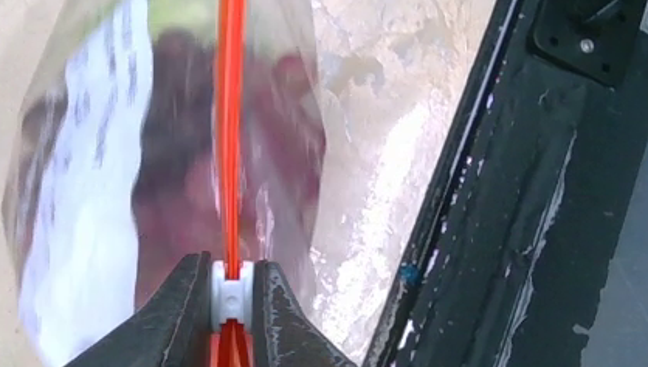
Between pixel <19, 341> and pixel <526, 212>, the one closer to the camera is pixel <19, 341>.
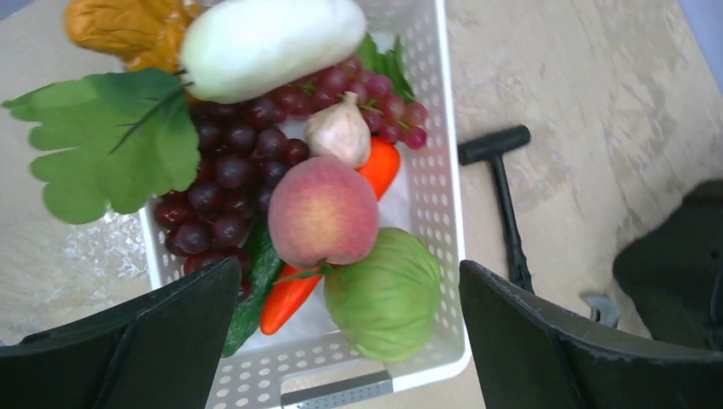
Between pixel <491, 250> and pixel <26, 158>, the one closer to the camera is pixel <26, 158>.
